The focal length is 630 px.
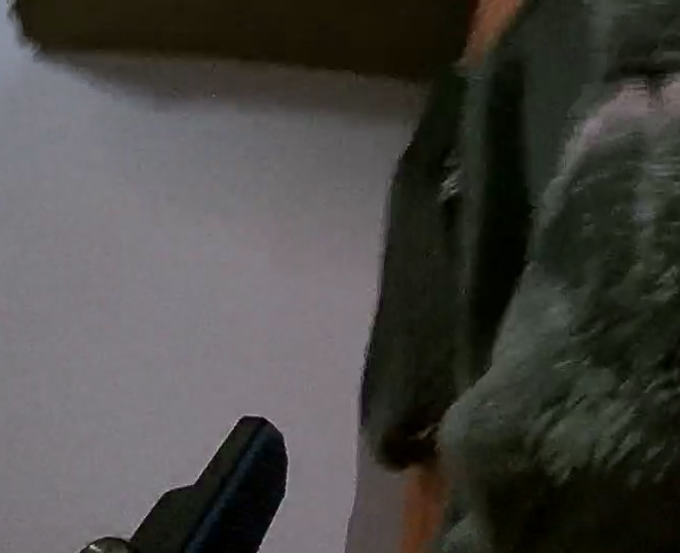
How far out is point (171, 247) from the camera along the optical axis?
1.561 meters

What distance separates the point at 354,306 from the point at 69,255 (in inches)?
29.80

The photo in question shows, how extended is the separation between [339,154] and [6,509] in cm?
121.0

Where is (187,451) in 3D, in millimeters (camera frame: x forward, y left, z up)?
(1310, 342, -372)

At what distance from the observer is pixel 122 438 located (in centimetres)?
131.7

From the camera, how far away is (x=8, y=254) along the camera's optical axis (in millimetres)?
1537

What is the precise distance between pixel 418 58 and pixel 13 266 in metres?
1.197

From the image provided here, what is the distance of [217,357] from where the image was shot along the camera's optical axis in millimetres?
1425

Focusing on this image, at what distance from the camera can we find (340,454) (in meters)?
1.320

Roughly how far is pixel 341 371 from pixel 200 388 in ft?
1.054

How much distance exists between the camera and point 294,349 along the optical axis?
143.6 cm

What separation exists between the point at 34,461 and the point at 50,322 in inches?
13.57

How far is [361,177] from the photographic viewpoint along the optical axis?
1.632 m

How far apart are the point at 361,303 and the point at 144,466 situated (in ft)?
2.060

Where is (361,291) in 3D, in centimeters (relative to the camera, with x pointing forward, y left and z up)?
(150.5, -4.9, -3.5)

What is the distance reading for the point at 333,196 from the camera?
161.4cm

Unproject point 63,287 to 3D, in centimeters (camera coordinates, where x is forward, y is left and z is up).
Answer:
(149.9, 70.9, -3.3)

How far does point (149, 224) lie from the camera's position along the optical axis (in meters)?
1.587
